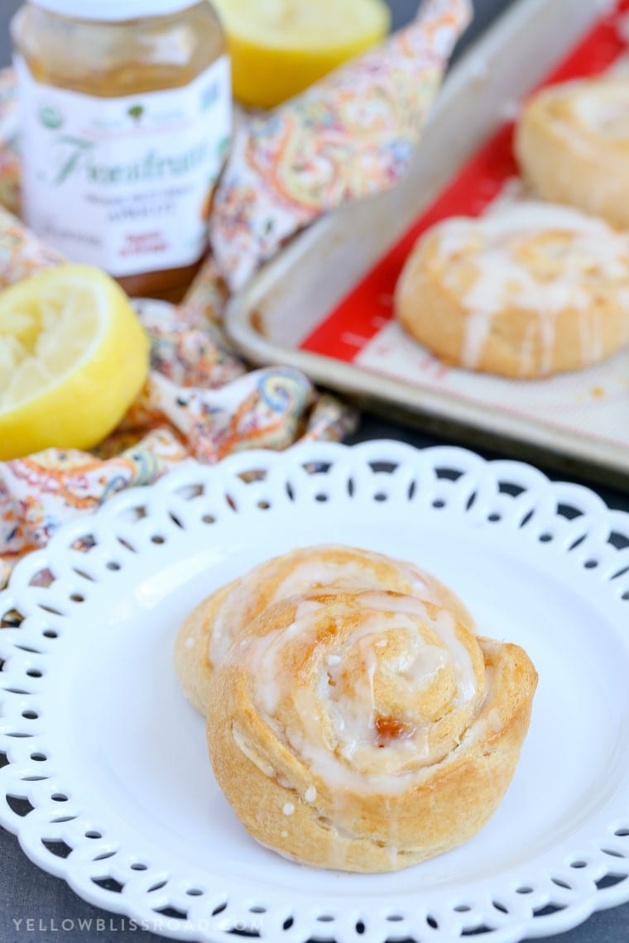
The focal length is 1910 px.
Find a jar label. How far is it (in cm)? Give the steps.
Pixel: (124, 170)
Edge pixels: (22, 189), (227, 150)
Span in pixels = √((227 − 22)² + (189 − 150)²) = 209 px
Real span ≈ 7.0 cm
Depth = focal length × real span ÷ span in pixels = 1910 × 7.0 ÷ 209 = 64.0 cm
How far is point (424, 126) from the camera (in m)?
0.74
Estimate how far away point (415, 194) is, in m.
0.75
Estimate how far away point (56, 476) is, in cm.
56.7
